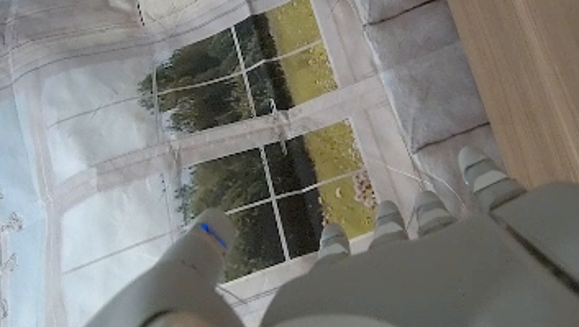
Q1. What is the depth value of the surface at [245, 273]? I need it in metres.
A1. about 0.451m

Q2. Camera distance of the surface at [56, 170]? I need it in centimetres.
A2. about 55.1cm

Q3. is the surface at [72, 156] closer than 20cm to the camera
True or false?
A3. false

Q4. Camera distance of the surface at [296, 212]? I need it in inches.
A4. about 18.4in

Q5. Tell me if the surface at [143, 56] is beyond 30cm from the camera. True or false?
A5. true

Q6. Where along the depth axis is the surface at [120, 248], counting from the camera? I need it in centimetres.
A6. about 49.0cm

